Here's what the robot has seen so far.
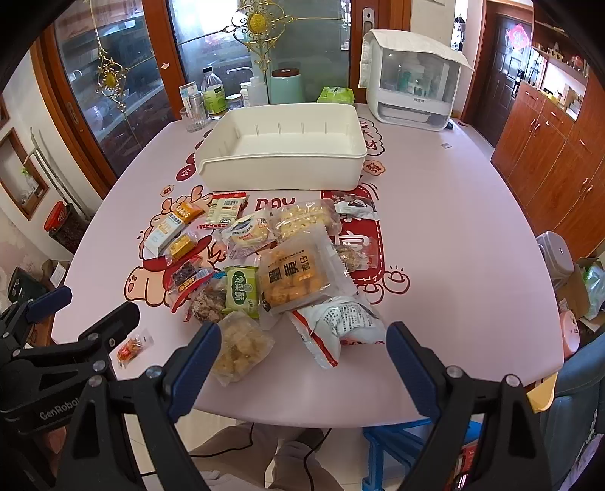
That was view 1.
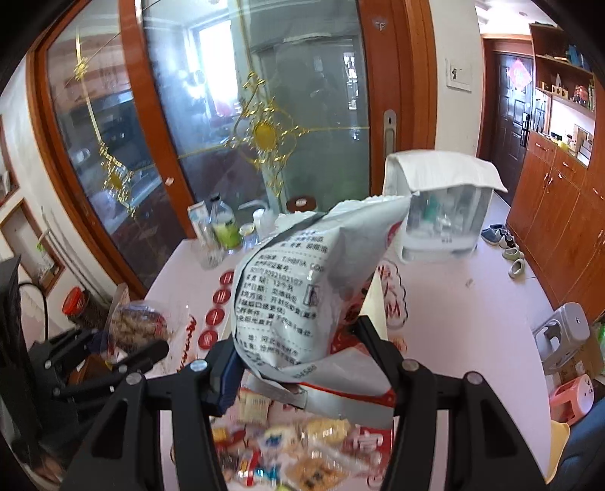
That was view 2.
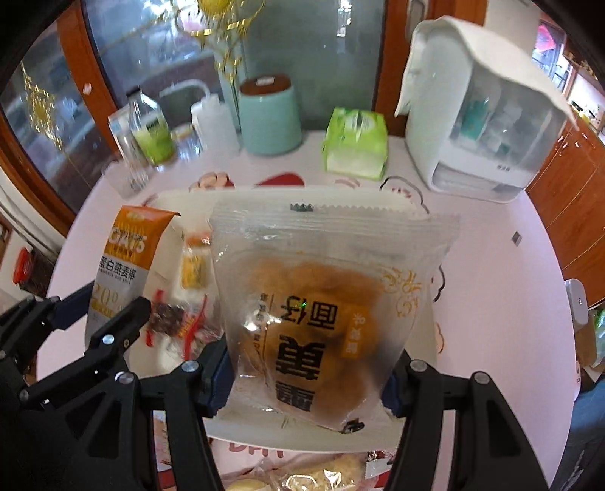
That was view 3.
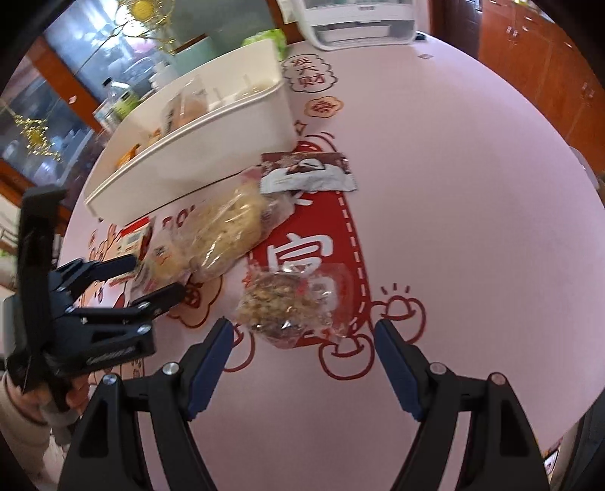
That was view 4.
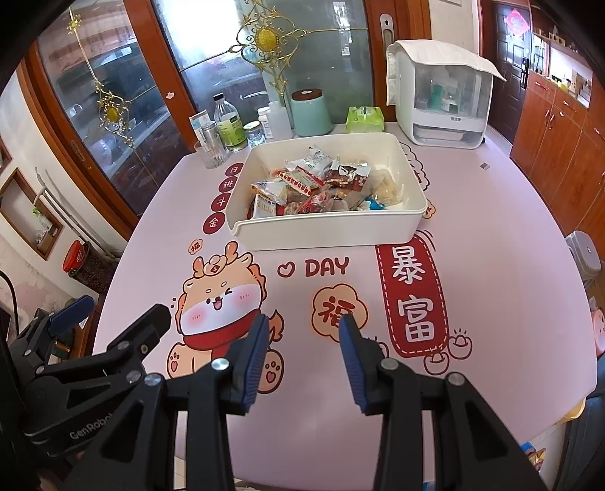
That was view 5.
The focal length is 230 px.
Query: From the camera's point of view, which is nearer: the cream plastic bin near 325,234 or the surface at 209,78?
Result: Comparing the cream plastic bin near 325,234 and the surface at 209,78, the smaller distance from the camera belongs to the cream plastic bin near 325,234.
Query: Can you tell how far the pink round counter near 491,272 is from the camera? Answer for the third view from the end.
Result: Seen from the camera, the pink round counter near 491,272 lies at a depth of 27.4 centimetres.
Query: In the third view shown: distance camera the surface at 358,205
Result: The scene depth at the surface at 358,205 is 24.7 centimetres.
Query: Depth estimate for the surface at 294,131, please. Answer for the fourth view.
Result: The scene depth at the surface at 294,131 is 21.0 centimetres.
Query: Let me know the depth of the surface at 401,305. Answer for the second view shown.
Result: As far as I can tell, the surface at 401,305 is 51.6 centimetres from the camera.
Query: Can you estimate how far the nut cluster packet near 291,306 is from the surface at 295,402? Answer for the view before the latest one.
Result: The straight-line distance between the surface at 295,402 and the nut cluster packet near 291,306 is 7.5 centimetres.
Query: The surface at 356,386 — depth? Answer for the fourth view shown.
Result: Along the camera's viewing axis, the surface at 356,386 is 14.2 centimetres out.
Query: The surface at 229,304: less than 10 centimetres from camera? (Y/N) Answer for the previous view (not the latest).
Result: N
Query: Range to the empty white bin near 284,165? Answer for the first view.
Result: From the lens, the empty white bin near 284,165 is about 36.4 centimetres away.
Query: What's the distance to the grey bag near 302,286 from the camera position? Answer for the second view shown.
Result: The camera is separated from the grey bag near 302,286 by 7.8 centimetres.
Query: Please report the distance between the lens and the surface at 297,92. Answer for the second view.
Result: The surface at 297,92 sits 49.1 centimetres from the camera.
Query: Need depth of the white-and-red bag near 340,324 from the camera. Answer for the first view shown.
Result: The z-distance from the camera to the white-and-red bag near 340,324 is 22.7 centimetres.
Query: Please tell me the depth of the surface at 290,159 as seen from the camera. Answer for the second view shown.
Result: The surface at 290,159 is at a depth of 63.4 centimetres.
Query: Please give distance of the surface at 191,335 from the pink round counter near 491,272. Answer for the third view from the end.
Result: The distance of the surface at 191,335 from the pink round counter near 491,272 is about 42.6 centimetres.
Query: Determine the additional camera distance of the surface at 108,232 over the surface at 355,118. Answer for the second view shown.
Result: Depth-wise, the surface at 108,232 exceeds the surface at 355,118 by 40.2 centimetres.
